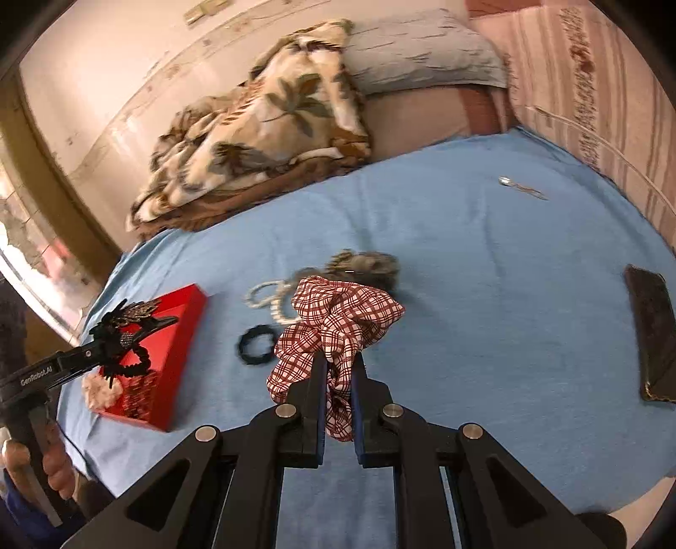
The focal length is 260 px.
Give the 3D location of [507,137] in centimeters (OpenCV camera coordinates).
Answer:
(40.3, -35.7, 42.1)

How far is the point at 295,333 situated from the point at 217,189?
578 mm

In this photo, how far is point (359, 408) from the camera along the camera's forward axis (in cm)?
7.6

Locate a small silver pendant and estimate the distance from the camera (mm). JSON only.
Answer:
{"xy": [520, 187], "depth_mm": 305}

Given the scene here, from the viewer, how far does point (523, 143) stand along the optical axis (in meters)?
0.384

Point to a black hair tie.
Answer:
(255, 344)

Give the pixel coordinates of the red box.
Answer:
[177, 330]

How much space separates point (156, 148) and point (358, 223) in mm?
896

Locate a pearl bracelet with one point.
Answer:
[270, 295]

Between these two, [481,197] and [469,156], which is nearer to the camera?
[481,197]

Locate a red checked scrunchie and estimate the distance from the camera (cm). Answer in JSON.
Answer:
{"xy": [338, 312], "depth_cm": 13.6}

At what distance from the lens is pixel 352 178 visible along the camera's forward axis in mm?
506

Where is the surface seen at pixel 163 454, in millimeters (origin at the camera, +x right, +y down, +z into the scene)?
(-210, 201, 220)

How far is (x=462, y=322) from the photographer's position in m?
0.220

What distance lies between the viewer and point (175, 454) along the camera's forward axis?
0.049m

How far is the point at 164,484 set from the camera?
0.041 m

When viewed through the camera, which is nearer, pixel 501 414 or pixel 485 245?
pixel 501 414

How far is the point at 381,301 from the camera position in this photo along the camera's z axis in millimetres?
141

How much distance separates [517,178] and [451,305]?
0.290 metres

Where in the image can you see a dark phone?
(652, 333)

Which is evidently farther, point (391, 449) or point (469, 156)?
point (469, 156)

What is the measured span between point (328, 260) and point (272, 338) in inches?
5.17

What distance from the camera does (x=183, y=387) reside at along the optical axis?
0.941 ft
